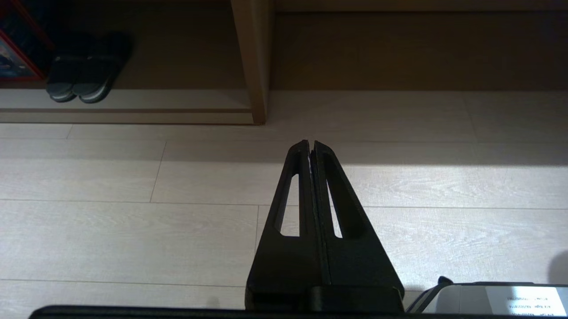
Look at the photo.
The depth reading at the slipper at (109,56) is 87.0 centimeters.
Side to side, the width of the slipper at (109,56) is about 10.6 centimeters.
